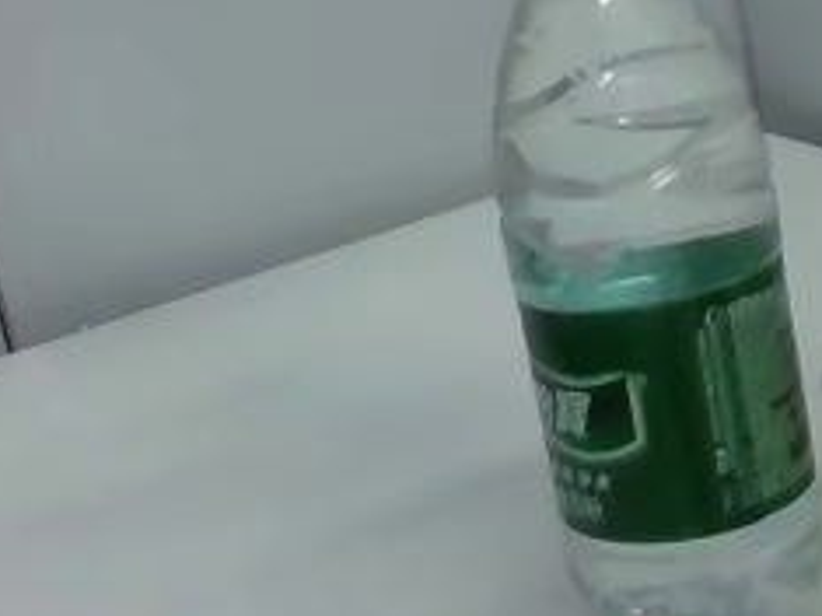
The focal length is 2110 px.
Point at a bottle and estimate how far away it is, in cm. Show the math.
Pixel: (631, 148)
Edge pixels: (516, 290), (779, 246)
Span in the image = sqrt((779 - 516)^2 + (290 - 246)^2) = 267 px
Physical span: about 6.1 cm
Distance = focal length * physical span / span in the image = 2110 * 6.1 / 267 = 48.2 cm
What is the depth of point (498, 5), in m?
0.969
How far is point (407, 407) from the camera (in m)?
0.738
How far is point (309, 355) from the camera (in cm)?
81.0
